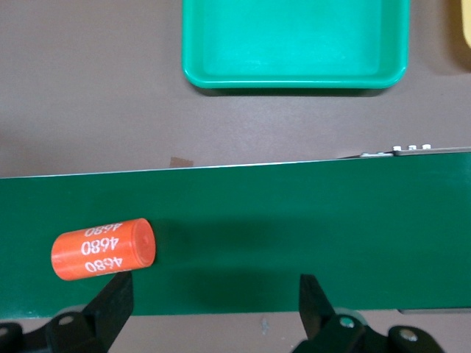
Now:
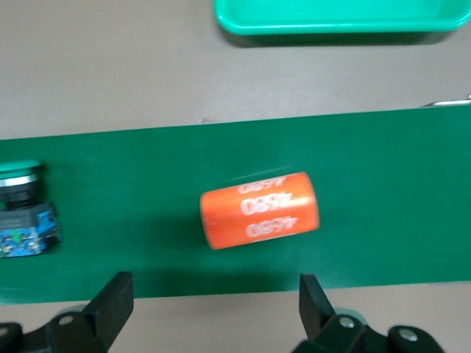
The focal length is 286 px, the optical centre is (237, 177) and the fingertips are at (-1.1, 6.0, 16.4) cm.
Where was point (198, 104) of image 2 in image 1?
[169, 144]
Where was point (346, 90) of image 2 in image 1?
[298, 134]
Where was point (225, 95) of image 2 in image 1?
[193, 136]
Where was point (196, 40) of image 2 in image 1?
[169, 89]
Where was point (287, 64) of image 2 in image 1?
[247, 111]
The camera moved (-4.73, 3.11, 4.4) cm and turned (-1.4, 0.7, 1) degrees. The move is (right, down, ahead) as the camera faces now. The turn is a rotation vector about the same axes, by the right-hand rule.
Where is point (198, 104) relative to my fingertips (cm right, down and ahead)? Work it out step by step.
In image 1: (169, 144)
Lens distortion: small
With the camera's turn undone = (169, 144) rotated by (1.4, -0.7, -1) degrees = (164, 138)
Parallax in x = 164 - 198 = -34 px
Pixels from centre = 164 - 237 = -73 px
Depth = (focal length * move right - pixels from centre * move ahead) / parallax = (286 * (-4.73) - (-73) * 4.4) / (-34) = (-1352.78 - (-321.2)) / (-34) = -1031.58 / (-34) = 30.3 cm
Right of the camera = (x - centre x) * depth / focal length = (198 - 237) * 30.3 / 286 = -4.1 cm
Down from the camera = (y - centre y) * depth / focal length = (104 - 177) * 30.3 / 286 = -7.7 cm
From the fingertips = (right, down, depth) - fingertips = (-4.1, -7.7, 30.3) - (-1.1, 6.0, 16.4) = (-3.0, -13.7, 13.9) cm
Between the fingers? no
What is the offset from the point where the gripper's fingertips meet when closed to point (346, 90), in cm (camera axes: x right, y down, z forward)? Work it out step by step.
In image 1: (298, 134)
Lens distortion: small
With the camera's turn undone = (298, 134) rotated by (1.4, -0.7, -1) degrees = (294, 126)
Parallax in x = 294 - 346 = -52 px
Pixels from centre = 294 - 237 = 57 px
Depth = (focal length * move right - pixels from centre * move ahead) / parallax = (286 * (-4.73) - 57 * 4.4) / (-52) = (-1352.78 - 250.8) / (-52) = -1603.58 / (-52) = 30.8 cm
Right of the camera: about 11.9 cm
Down from the camera: about -9.5 cm
From the fingertips = (right, down, depth) - fingertips = (11.9, -9.5, 30.8) - (-1.1, 6.0, 16.4) = (13.0, -15.5, 14.4) cm
Between the fingers? no
